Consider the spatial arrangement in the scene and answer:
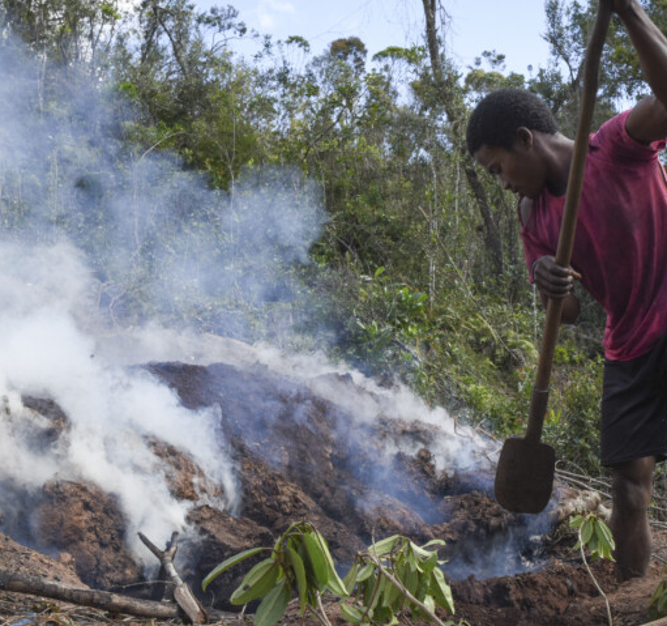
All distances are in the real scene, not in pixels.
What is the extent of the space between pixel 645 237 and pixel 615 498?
91 centimetres

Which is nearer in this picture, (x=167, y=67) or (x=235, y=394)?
(x=235, y=394)

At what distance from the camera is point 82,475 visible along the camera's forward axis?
373cm

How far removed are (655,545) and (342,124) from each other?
914cm

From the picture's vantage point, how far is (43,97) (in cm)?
915

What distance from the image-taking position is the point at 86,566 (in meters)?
3.44

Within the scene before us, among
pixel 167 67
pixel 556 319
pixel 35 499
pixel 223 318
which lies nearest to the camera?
pixel 556 319

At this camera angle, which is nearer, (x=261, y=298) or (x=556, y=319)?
(x=556, y=319)

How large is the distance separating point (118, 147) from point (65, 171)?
910 mm

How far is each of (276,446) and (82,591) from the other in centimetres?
242

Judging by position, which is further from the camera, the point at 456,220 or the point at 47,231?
the point at 456,220

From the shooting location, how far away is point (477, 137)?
2.59 m

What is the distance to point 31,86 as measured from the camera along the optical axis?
9.22 m

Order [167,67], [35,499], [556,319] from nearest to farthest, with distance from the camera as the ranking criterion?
[556,319] < [35,499] < [167,67]

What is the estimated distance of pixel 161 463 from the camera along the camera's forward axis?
4.07m

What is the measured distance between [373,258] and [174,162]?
2.97 metres

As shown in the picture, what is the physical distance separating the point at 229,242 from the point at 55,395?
442cm

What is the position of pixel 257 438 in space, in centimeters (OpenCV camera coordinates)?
(-49, 80, 477)

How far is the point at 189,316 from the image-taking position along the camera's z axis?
7149 millimetres

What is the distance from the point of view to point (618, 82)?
12.1 m

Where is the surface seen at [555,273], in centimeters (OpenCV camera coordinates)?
(68, -12, 234)

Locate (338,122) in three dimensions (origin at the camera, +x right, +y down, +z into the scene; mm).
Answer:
(72, -2953, 11679)

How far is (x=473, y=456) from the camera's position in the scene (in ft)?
16.1
